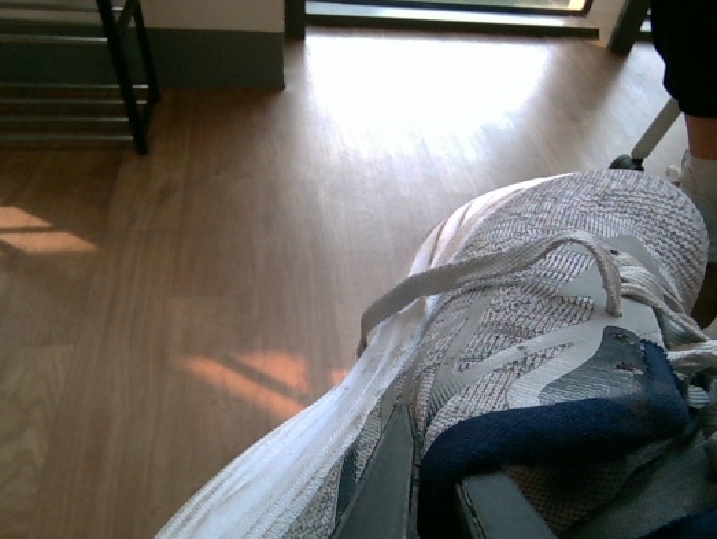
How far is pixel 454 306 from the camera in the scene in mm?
132

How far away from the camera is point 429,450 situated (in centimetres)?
8.0

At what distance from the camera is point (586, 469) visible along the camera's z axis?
86 millimetres

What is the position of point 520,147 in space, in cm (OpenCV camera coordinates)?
(33.4, -25.1, 112.5)

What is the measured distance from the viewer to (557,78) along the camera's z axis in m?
1.406

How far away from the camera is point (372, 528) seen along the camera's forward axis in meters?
0.065

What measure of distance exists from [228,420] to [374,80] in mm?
919

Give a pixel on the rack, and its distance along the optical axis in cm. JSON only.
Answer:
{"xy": [115, 58], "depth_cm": 87.9}

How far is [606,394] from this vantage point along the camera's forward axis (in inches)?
3.43

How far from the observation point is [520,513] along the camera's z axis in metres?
0.067

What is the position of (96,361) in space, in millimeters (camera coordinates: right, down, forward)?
(-315, 111, 664)

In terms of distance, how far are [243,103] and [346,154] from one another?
0.864 feet

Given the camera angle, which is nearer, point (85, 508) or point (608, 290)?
point (608, 290)

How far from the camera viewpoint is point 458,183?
100.4cm

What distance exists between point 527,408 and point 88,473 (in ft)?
1.984

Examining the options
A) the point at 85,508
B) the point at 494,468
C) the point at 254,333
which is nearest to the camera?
the point at 494,468

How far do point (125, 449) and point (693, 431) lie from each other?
0.607 meters

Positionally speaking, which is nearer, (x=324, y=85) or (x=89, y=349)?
(x=89, y=349)
